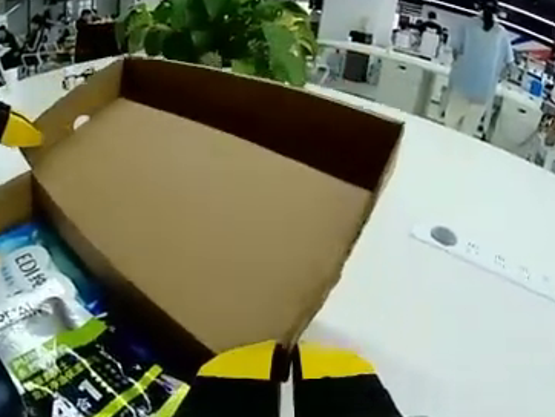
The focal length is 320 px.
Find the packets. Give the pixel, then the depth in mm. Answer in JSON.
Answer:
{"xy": [46, 368], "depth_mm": 136}

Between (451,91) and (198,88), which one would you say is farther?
(451,91)

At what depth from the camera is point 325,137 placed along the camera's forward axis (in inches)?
8.14

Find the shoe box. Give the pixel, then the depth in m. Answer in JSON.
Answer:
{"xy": [195, 212], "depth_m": 0.199}

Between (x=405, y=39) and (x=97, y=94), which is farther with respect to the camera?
(x=405, y=39)

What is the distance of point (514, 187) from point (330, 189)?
1.900ft

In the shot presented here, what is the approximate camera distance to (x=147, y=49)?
1.514 feet

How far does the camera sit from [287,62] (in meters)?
0.50

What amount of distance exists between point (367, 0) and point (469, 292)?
5.47 metres

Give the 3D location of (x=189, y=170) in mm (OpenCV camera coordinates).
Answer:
(-62, -26, 222)

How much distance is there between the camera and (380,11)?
173.04 inches

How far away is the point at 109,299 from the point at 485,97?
2672 mm

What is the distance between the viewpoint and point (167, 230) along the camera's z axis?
0.19 metres

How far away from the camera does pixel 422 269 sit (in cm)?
33.2

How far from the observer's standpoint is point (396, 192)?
0.47 meters

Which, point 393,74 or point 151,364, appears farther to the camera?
point 393,74

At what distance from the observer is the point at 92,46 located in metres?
2.24

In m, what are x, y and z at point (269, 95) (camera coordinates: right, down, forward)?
(-0.006, -0.079, 0.219)

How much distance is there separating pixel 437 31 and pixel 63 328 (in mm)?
5611
